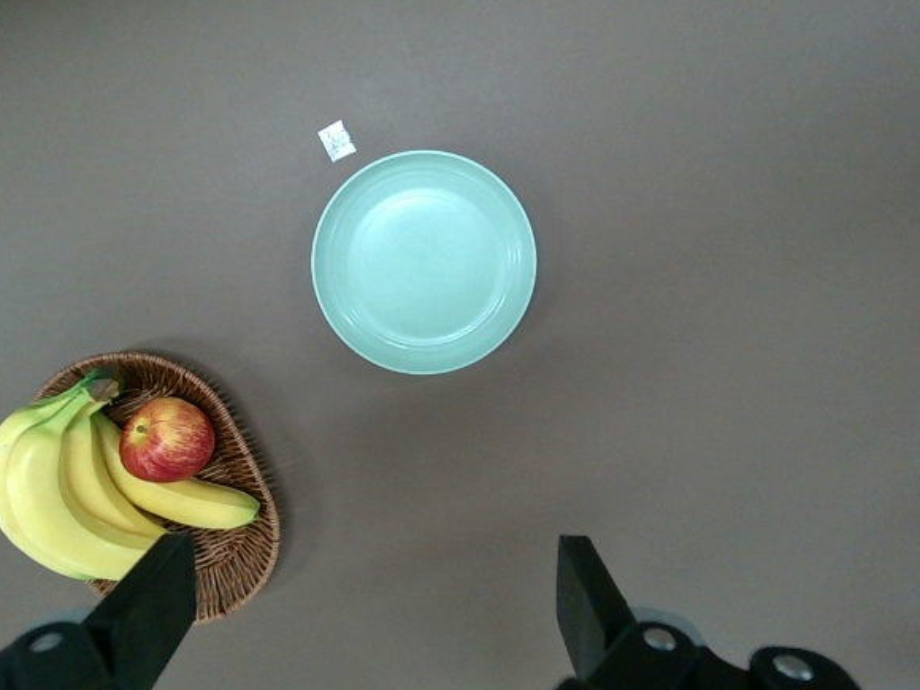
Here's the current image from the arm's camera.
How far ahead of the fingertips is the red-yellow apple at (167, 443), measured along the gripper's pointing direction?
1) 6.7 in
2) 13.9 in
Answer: 2
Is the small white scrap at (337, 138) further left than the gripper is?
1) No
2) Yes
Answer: 2
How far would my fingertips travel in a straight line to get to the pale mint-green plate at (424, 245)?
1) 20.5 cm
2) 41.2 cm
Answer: 2
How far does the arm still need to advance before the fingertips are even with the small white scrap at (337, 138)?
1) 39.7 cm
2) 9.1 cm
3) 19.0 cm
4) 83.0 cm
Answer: 1
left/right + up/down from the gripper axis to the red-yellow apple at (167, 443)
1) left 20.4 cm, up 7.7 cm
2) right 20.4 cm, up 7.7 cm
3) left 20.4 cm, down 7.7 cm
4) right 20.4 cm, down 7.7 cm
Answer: 3
